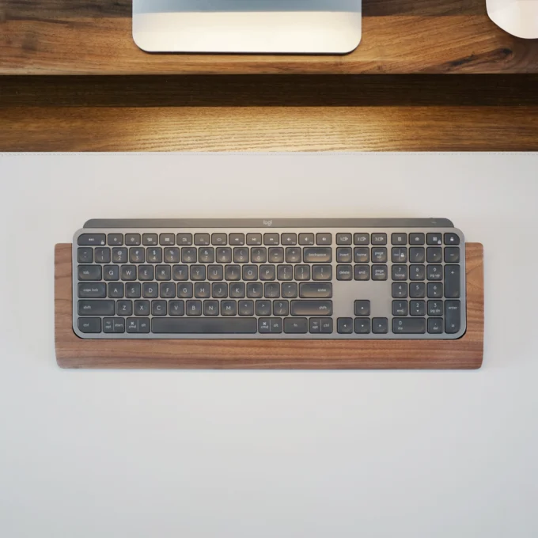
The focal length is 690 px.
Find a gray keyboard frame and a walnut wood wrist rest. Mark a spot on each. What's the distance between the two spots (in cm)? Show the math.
Gray keyboard frame: at (338, 285), depth ≈ 75.6 cm
Walnut wood wrist rest: at (267, 347), depth ≈ 75.6 cm
Offset across the image ≈ 10.4 cm
Depth offset = 75.6 - 75.6 = 0.0 cm
Straight-line distance = √(offset across the image² + depth offset²) = √(10.4² + 0.0²) = 10.4 cm
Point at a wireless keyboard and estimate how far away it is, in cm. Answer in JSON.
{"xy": [269, 278], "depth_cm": 75.8}
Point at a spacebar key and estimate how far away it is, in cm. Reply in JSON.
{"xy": [204, 326], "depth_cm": 75.5}
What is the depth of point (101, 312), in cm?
75.8
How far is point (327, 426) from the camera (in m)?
0.775
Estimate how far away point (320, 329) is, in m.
0.753
